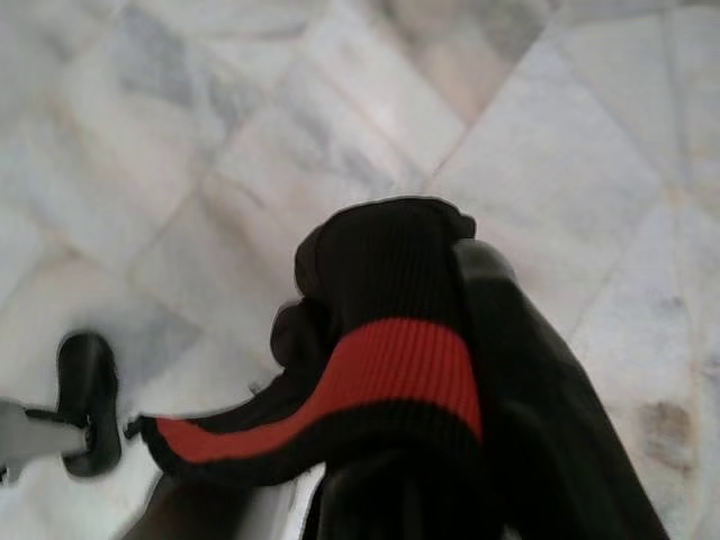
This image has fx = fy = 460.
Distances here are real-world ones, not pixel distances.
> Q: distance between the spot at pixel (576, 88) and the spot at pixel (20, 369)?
94.0 cm.
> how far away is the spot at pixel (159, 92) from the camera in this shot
67.1 cm.
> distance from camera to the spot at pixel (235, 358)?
63.6 cm.
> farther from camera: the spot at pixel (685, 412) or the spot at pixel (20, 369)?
The spot at pixel (685, 412).
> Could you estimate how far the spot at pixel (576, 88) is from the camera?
75.8 cm.
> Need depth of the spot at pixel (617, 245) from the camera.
73.0 cm.
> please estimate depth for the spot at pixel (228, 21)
69.9 cm.
